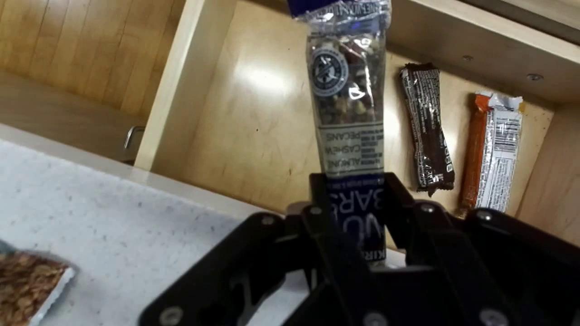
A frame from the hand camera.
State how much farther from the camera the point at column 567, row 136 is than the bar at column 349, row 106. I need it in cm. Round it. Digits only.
17

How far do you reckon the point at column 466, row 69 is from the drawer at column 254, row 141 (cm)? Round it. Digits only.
22

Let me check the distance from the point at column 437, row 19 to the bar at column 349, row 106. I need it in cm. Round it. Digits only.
16

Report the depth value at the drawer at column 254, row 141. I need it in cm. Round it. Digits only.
33

